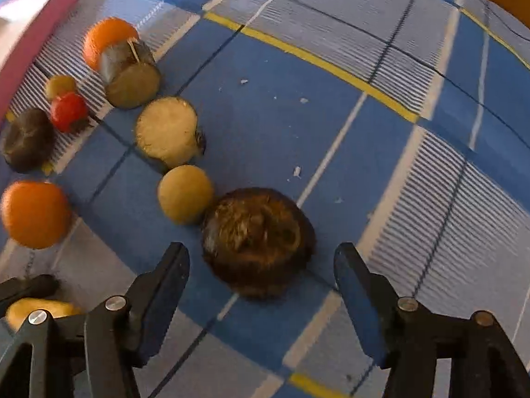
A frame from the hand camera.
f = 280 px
### What's the actual width across the yellow fruit at (186, 189) in mm?
24 millimeters

### Estimate how far the blue checked cloth at (345, 78) lies from the yellow fruit at (186, 189) in the physical scene. Report lengths in mm.
111 millimeters

### What's farther from the viewpoint: the blue checked cloth at (345, 78) or the yellow fruit at (186, 189)?
the blue checked cloth

